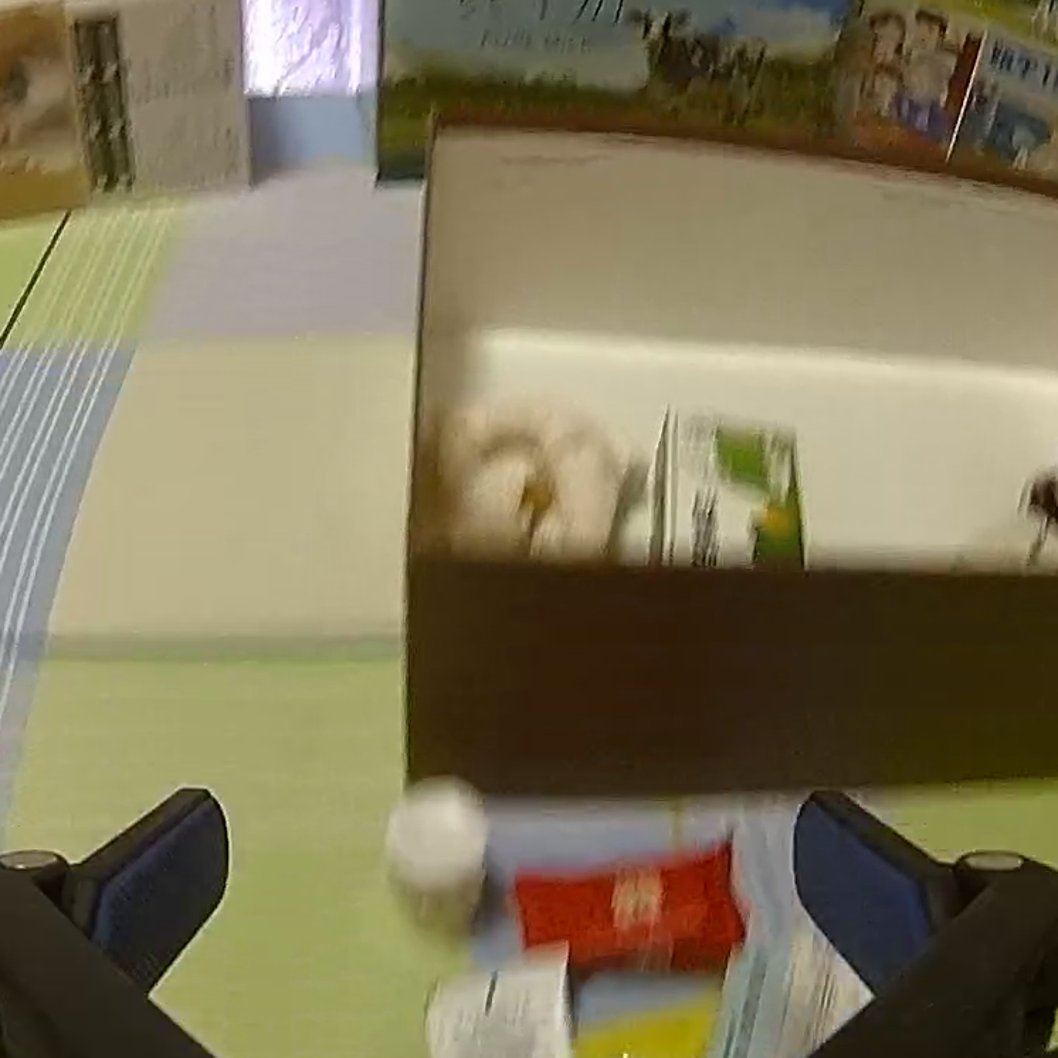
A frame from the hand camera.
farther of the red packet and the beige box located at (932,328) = The beige box.
